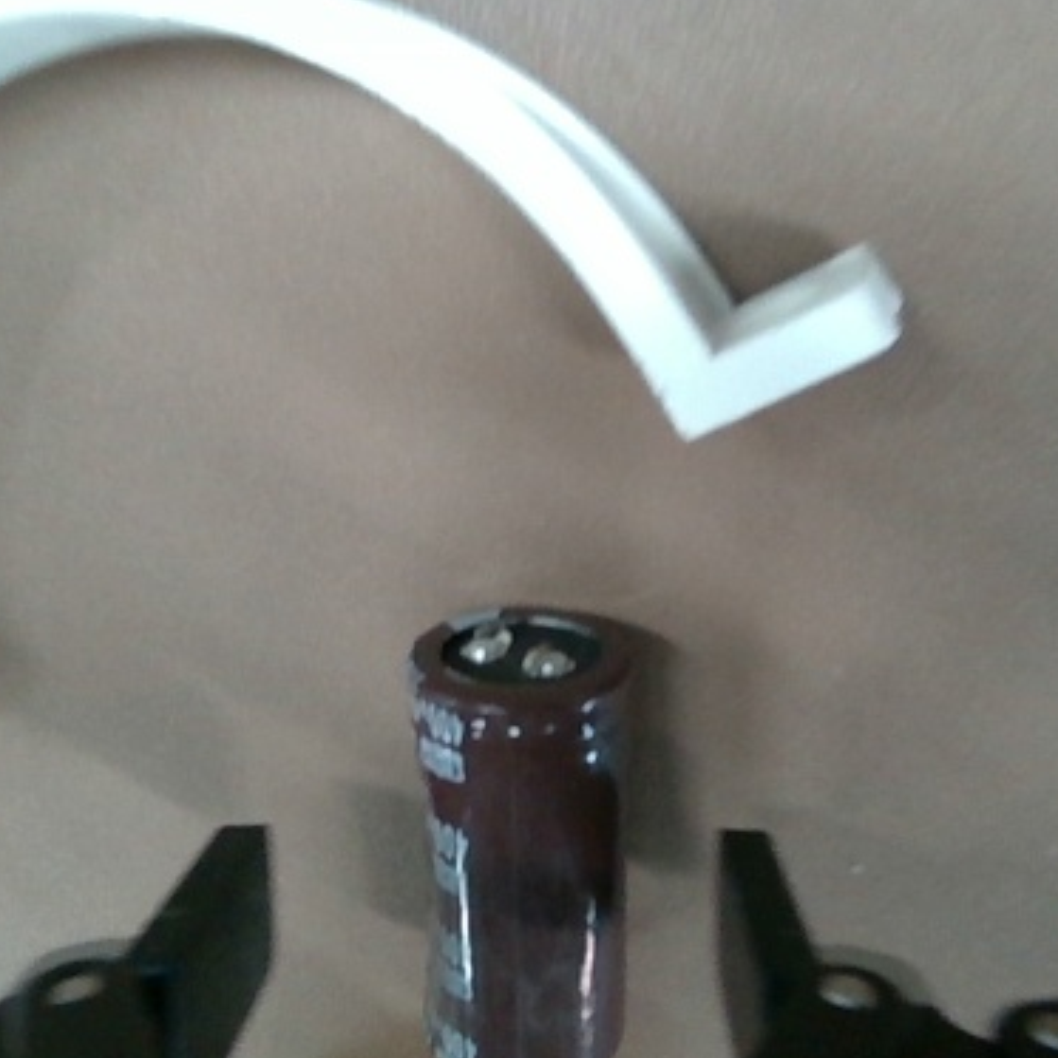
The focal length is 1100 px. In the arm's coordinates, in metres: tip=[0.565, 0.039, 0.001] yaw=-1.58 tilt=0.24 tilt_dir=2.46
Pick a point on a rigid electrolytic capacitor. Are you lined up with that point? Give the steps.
Rigid electrolytic capacitor: pixel (523, 852)
Spot straight below the gripper: (490, 915)
Error right in the image ≈ 0.010 m
Error up in the image ≈ 0.024 m
Image right, in the arm's axes = (cos(yaw), sin(yaw)) = (cos(-1.58), sin(-1.58)) = (-0.009, -1.000)
Image up, in the arm's axes = (-sin(yaw), cos(yaw)) = (1.000, -0.009)
Move = error right × image right + error up × image up = 0.010 × (-0.009, -1.000) + 0.024 × (1.000, -0.009) = (0.024, -0.010) m
Goal = tip + move = (0.565, 0.039) + (0.024, -0.010) = (0.589, 0.029) m
Distance to move = √(0.024² + (-0.010)²) = 0.026 m
Lined up (within 0.02 m)? 0.026 ≥ 0.02, so no
